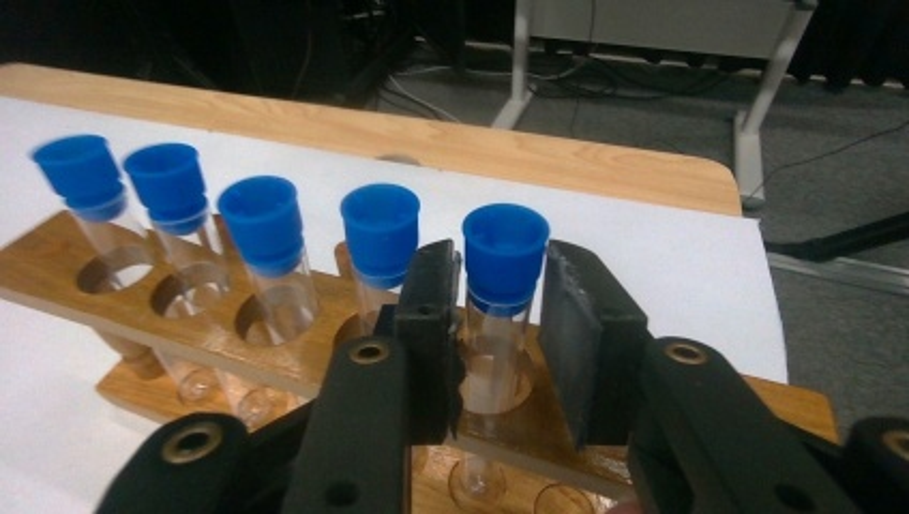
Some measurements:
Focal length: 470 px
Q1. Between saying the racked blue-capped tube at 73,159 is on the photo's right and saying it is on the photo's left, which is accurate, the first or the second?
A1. The second

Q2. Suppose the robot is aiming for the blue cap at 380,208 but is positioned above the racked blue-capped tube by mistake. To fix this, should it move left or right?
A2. Right

